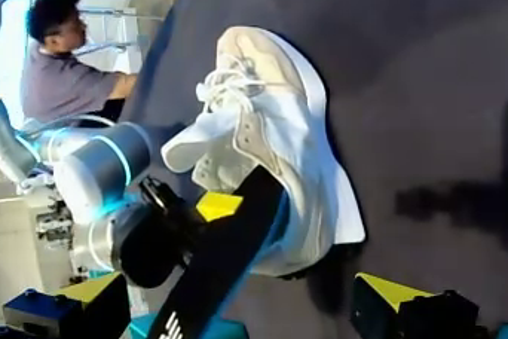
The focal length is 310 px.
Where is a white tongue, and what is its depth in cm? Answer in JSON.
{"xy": [186, 149], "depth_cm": 26.8}
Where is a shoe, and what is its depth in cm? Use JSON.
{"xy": [262, 97], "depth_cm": 29.2}
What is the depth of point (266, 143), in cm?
26.6
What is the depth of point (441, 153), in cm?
21.6
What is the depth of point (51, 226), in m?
5.43
